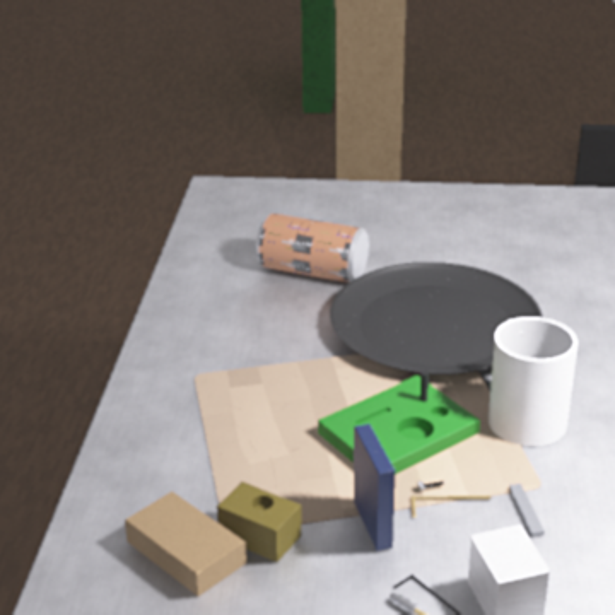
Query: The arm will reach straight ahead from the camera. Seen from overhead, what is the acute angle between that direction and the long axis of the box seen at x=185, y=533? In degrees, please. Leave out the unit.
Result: 45
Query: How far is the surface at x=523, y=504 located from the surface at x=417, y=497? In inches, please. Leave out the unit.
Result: 4
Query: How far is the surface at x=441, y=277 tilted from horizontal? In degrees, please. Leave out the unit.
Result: 20
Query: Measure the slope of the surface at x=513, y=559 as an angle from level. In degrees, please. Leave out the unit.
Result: 0
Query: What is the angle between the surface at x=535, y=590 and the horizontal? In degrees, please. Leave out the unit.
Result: 90
